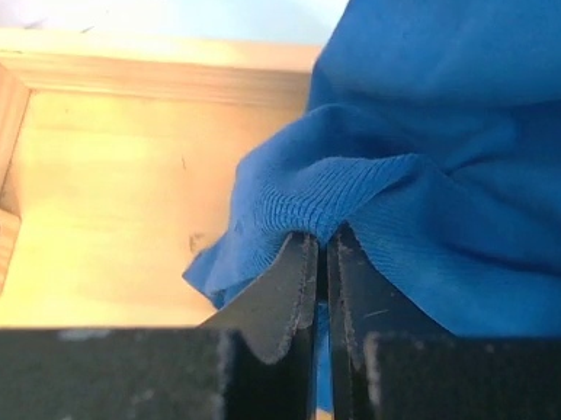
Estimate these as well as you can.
Input: How far back from the lens is the point at (19, 151) in cm?
Output: 35.2
Input: Camera distance of the point at (188, 297) in cm?
Output: 31.7
Input: How far off is the point at (125, 96) from the point at (19, 151) in cm?
Output: 7.1
Input: Is the point at (396, 215) nearer the camera than the point at (311, 271), or is it the reverse?
Output: point at (311, 271)
Input: Next, the distance between the point at (3, 39) and the point at (311, 271). In cm, please.
Output: 28.6
Input: Give the depth of the point at (125, 279) relative to the camera. In cm, please.
Output: 32.4
Input: how far is it the point at (396, 215) to the point at (188, 297)
In cm, please.
Output: 19.8
